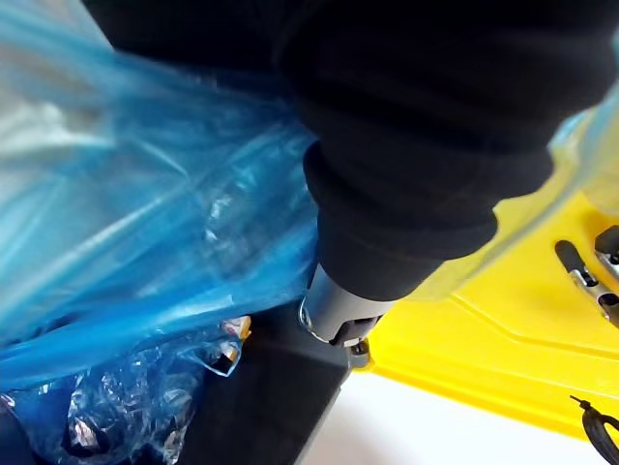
The spot at (388, 295) is at a depth of 110 mm.
The depth of the spot at (341, 160) is 74 mm.
The spot at (561, 55) sits 79 mm from the camera.
The spot at (348, 336) lies at roughly 148 mm from the camera.
